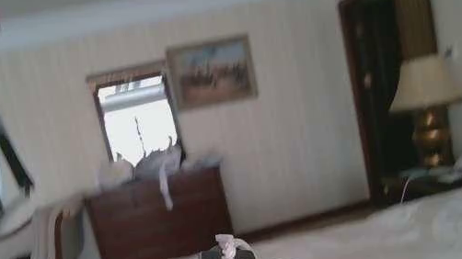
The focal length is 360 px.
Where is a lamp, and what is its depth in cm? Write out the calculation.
Position in the image: (428, 95)
Edge pixels: (418, 154), (434, 55)
Size in the image = √((434 - 418)² + (154 - 55)²) = 100 px
Actual size ≈ 67.8 cm
Depth = focal length × actual size / size in the image = 360 × 67.8 / 100 = 244.1 cm
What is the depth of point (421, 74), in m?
2.307
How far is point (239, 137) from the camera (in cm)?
363.4
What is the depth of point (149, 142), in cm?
348.3
